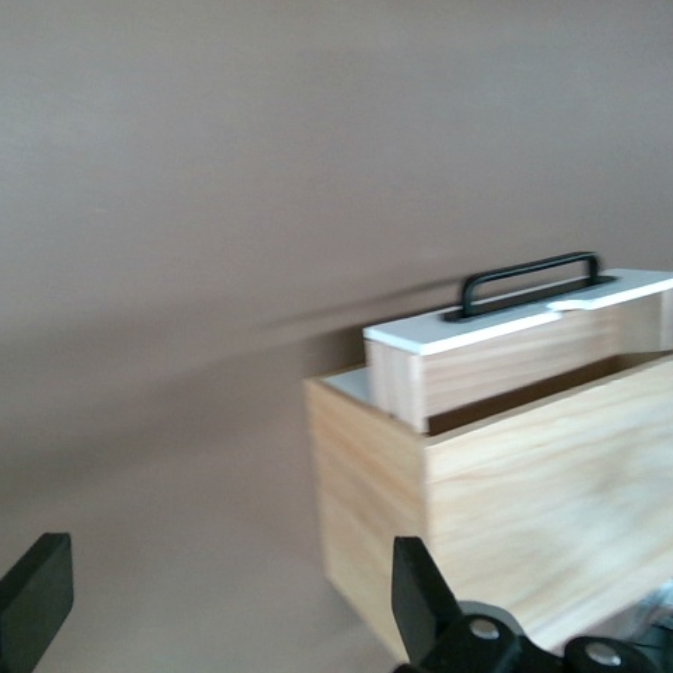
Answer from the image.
<question>Forward gap along the gripper's pointing direction between gripper tips and the handle?</question>
<answer>Around 0.322 m forward.</answer>
<question>For the fingers to point straight at the handle, how much horizontal and vertical travel is needed?</question>
<answer>Adjust 0.186 m to the right and 0.061 m up.</answer>
